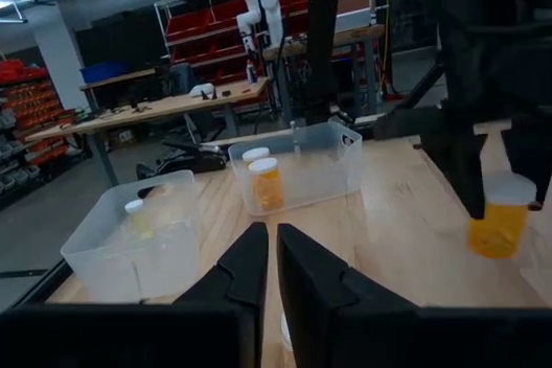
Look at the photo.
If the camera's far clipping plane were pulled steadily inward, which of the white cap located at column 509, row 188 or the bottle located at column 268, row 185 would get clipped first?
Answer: the bottle
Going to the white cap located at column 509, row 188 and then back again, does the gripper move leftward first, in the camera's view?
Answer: no
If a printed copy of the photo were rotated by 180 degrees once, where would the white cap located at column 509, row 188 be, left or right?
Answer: left
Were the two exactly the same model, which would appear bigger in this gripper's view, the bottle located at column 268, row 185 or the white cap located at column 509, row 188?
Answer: the white cap
